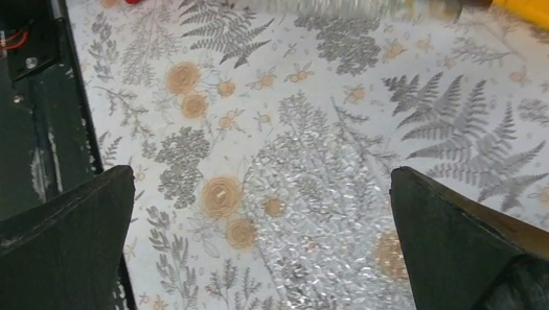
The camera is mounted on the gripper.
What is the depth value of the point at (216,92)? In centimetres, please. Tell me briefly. From where the picture was taken, the point at (216,92) is about 47.9 cm away.
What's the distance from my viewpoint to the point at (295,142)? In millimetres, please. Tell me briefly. Relative to the camera, the point at (295,142) sits at a depth of 437 mm.
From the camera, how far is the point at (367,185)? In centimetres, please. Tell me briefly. The point at (367,185) sits 40.6 cm from the camera.
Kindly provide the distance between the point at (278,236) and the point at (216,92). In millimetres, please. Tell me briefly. The point at (216,92) lies at a distance from the point at (278,236) of about 169 mm.
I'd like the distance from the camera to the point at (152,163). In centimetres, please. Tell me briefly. From the lens, the point at (152,163) is about 47.0 cm away.
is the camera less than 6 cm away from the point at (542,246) No.
